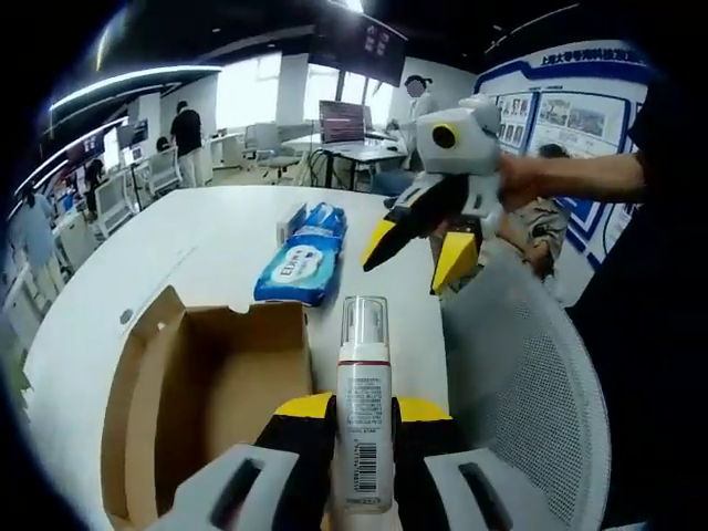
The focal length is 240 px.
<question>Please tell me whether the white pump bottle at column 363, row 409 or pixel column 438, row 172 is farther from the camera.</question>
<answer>pixel column 438, row 172</answer>
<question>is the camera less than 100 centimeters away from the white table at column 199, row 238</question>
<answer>yep</answer>
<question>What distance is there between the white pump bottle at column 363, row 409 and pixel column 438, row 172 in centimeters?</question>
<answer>21.5</answer>
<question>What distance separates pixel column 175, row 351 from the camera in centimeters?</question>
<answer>18.8</answer>
